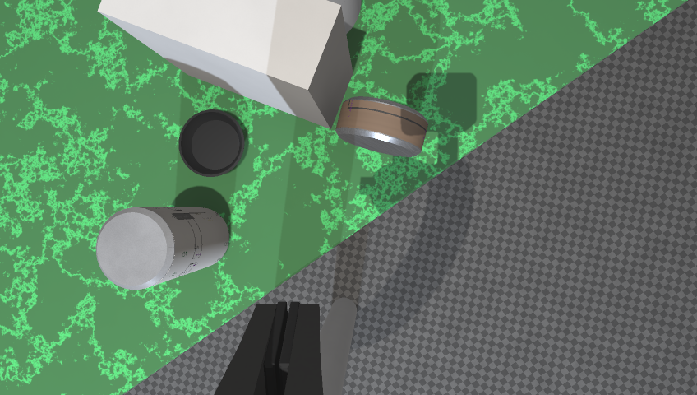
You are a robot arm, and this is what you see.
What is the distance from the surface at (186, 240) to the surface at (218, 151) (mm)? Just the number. 132
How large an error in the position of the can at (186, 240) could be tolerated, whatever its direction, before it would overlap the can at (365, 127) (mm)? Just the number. 154
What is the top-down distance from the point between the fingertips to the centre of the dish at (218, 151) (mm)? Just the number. 185
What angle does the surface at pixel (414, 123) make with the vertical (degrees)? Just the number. 48
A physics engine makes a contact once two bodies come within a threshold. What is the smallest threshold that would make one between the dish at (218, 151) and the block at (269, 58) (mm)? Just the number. 25
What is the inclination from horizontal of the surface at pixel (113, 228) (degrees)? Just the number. 0
